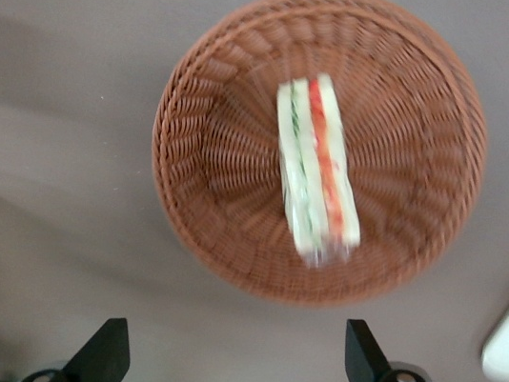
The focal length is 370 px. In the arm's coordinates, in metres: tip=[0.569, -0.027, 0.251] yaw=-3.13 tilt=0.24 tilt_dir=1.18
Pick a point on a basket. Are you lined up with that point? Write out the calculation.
Basket: pixel (199, 163)
Where the gripper would land: (275, 172)
Error right in the picture ~ -0.078 m
Error up in the picture ~ 0.008 m
Picture right, in the arm's axes = (cos(yaw), sin(yaw)) = (cos(-3.13), sin(-3.13)) = (-1.000, -0.012)
Picture up, in the arm's axes = (-sin(yaw), cos(yaw)) = (0.012, -1.000)
Move = error right * picture right + error up * picture up = -0.078 * (-1.000, -0.012) + 0.008 * (0.012, -1.000) = (0.078, -0.007) m
New position = tip + move = (0.569, -0.027) + (0.078, -0.007) = (0.647, -0.034) m
Length of the move = sqrt(0.078**2 + (-0.007)**2) = 0.078 m
Lined up (within 0.02 m)? 0.078 >= 0.02, so no
